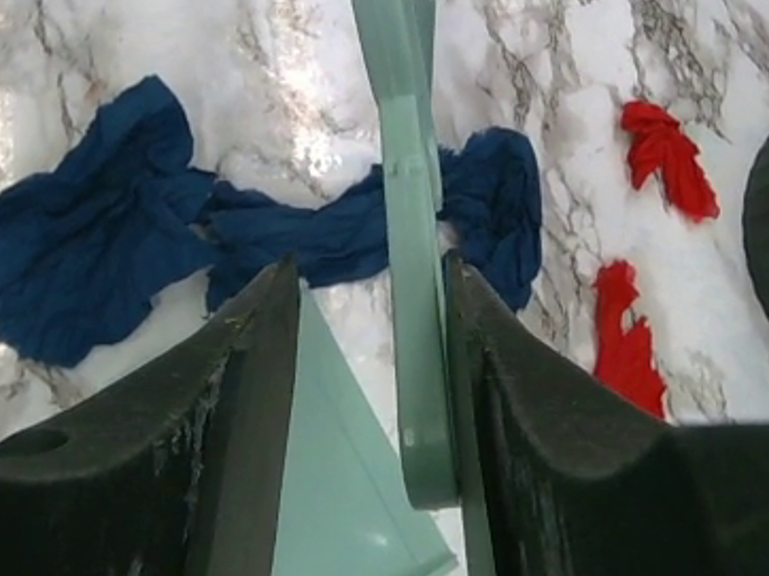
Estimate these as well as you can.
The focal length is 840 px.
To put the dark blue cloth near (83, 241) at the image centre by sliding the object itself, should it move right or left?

Right

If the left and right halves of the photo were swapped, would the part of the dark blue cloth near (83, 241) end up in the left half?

No

